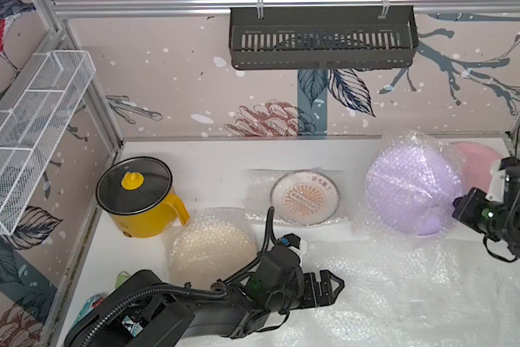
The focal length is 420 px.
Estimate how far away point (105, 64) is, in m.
1.082
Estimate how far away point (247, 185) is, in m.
1.085
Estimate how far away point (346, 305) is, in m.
0.896
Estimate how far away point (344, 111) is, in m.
1.219
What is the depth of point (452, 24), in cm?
101.8
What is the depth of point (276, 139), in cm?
128.8
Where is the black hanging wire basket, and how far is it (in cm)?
(275, 39), 108.2 cm
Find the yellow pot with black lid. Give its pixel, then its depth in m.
(135, 191), 0.953 m
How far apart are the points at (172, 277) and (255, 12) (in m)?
0.612
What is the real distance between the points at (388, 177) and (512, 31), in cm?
51.7
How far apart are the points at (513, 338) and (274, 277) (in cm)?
52.5
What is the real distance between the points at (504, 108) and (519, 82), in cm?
9.4
